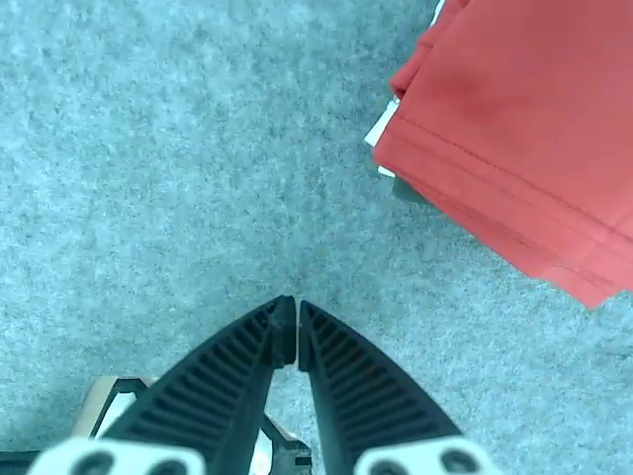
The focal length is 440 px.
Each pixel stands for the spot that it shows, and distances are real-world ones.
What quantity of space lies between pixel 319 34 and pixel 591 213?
0.135 metres

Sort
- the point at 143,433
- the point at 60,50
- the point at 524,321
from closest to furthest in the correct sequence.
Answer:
the point at 143,433 → the point at 60,50 → the point at 524,321

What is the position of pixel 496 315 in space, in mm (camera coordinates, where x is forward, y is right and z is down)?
(253, 96, 44)

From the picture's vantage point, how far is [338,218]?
0.755 feet

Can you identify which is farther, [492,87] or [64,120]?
[64,120]

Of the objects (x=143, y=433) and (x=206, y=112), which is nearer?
(x=143, y=433)

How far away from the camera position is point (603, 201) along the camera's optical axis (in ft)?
0.544

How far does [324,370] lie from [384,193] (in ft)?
0.451

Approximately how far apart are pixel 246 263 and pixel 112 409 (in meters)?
0.119

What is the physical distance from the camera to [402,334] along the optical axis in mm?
255

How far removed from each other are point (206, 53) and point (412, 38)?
94 mm

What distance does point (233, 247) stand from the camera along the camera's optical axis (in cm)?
23.4

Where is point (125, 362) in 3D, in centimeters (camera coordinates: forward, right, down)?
(25.5, -11.5, 7.1)

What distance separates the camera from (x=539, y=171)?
16.5 cm

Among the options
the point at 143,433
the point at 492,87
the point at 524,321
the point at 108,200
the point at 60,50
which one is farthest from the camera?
the point at 524,321

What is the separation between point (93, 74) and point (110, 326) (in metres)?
0.131

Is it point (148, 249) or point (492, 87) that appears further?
point (148, 249)

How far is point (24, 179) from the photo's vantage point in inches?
8.62

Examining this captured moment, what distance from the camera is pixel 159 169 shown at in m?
0.219

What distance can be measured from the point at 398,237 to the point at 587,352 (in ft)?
0.450

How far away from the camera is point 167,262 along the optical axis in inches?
9.28

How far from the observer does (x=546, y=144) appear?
162mm

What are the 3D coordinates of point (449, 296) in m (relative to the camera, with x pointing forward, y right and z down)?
(0.248, 0.069, 0.032)
